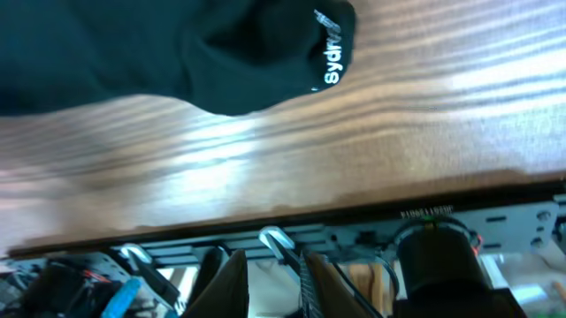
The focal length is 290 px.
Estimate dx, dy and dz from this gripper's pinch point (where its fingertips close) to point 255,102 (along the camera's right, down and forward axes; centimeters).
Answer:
(-2.0, -8.1, 14.1)

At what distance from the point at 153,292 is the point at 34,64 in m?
0.324

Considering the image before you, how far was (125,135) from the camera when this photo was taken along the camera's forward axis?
28.6 cm

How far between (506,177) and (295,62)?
0.727ft

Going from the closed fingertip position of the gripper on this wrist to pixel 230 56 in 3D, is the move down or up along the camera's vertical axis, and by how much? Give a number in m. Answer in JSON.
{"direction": "up", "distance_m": 0.105}

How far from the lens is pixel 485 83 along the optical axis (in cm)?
20.7

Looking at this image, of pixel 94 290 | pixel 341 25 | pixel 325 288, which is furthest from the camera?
pixel 94 290

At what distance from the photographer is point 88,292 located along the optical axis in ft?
1.305

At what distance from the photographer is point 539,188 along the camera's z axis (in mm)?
256

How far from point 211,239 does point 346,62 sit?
0.884ft

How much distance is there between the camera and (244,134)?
265 millimetres

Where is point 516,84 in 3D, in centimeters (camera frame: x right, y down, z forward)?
(17.0, -5.3, 20.4)

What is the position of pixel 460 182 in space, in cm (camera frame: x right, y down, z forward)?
(16.8, 2.2, 26.6)

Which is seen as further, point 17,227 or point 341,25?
point 17,227

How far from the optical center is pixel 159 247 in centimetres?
38.3

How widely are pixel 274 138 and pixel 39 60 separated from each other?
214 millimetres

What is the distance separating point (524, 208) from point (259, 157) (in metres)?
0.236

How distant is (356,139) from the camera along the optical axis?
0.252 m

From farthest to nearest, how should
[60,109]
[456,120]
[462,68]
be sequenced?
[60,109]
[456,120]
[462,68]

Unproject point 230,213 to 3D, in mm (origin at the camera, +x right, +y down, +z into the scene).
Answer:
(-59, 65, 340)

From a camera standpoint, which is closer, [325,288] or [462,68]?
[325,288]

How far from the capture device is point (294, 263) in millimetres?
340

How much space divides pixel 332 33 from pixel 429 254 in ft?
0.628

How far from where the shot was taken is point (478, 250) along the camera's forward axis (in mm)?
283

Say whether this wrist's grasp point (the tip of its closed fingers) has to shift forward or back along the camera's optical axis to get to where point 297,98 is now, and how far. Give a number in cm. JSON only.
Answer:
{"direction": "forward", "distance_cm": 14.0}

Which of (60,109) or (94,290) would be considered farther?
(94,290)

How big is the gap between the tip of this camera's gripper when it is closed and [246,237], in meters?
0.256
